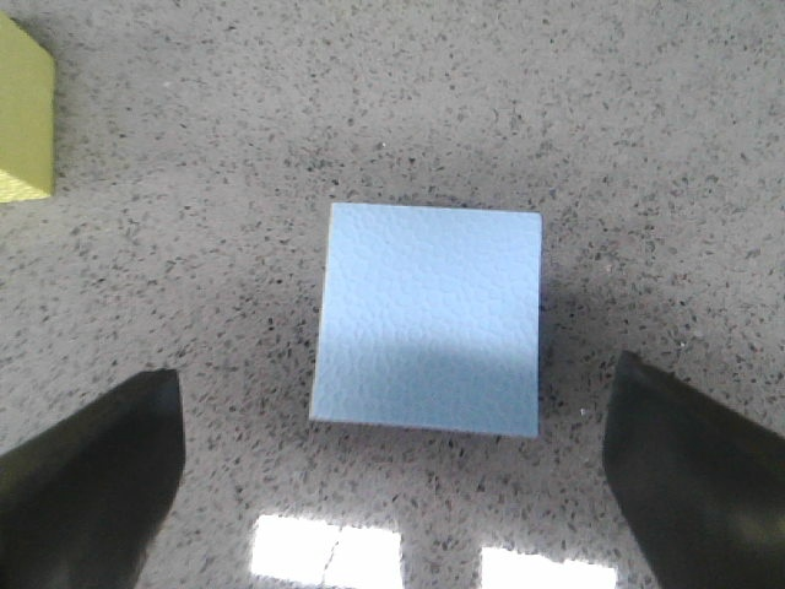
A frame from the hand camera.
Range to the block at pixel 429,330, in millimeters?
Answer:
Depth: 164 millimeters.
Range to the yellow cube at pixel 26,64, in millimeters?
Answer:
Depth: 231 millimeters.
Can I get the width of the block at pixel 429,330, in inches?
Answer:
Best guess: 2.3 inches.
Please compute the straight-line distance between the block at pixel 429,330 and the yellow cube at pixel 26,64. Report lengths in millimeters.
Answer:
Estimated: 189 millimeters.
